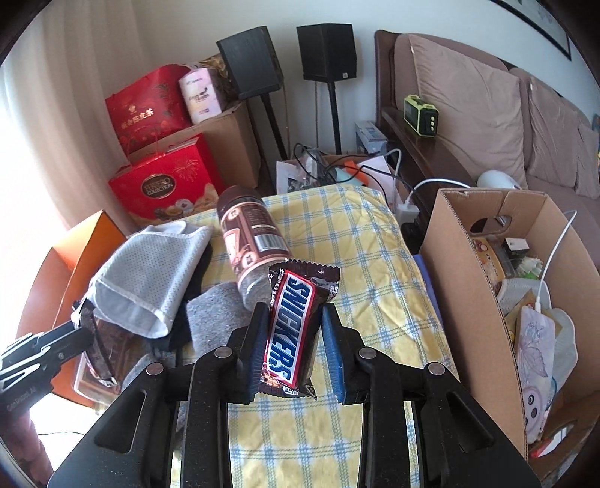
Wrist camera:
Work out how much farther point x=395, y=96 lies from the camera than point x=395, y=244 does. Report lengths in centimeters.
43.5
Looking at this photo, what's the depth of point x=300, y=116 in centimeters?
81.8
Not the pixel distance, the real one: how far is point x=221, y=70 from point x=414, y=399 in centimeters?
85.3
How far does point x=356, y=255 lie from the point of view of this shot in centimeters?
25.2
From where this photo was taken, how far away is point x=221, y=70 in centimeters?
55.7
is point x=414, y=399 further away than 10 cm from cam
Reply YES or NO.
NO
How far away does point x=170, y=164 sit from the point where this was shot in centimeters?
49.9
